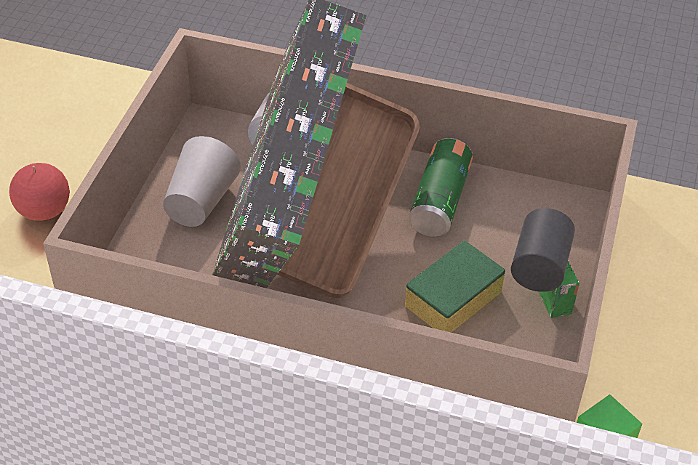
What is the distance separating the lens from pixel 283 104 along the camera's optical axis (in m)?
1.217

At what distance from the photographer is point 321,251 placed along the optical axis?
1438 millimetres

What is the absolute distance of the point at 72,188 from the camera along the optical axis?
1551 millimetres

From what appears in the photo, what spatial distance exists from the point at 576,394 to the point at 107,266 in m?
0.521

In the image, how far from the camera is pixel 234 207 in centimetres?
135.9

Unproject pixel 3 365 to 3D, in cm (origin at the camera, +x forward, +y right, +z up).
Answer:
(97.4, -27.8, -10.7)

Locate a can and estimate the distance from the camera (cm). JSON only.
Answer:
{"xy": [440, 187], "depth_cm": 148.6}

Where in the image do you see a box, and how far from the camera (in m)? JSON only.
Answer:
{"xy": [290, 145], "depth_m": 1.206}

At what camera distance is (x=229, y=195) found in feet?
5.064

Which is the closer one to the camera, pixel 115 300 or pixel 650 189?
pixel 115 300

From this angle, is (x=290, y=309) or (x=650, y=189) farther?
(x=650, y=189)

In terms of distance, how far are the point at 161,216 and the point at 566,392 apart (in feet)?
1.849

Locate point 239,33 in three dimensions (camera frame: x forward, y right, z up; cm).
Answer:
(302.0, -27.3, 49.6)

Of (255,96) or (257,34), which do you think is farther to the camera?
(257,34)

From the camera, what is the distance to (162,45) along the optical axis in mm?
2984

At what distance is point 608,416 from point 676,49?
6.339ft

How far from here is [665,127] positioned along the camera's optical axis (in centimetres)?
281.2

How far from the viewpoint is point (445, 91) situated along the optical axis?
1.519m

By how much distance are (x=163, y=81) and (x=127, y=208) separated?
0.170 meters
